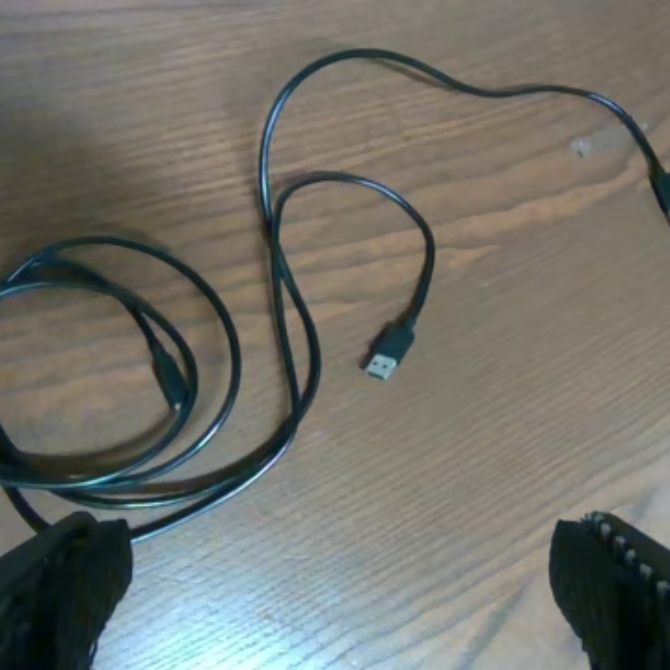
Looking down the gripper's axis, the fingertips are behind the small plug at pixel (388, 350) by 22 centimetres.
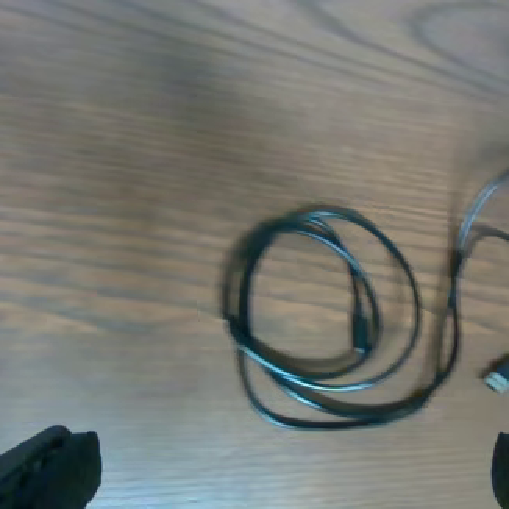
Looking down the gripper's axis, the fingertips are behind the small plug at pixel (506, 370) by 23 centimetres.
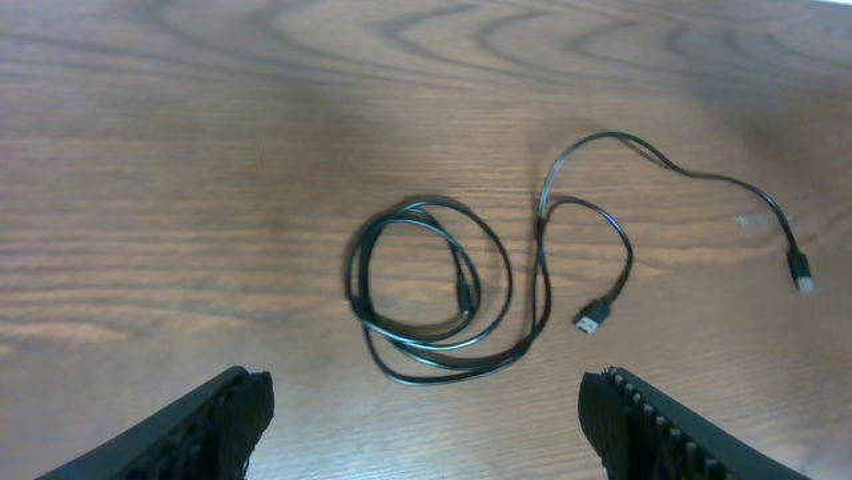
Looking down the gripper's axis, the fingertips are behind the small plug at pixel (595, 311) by 23 centimetres.
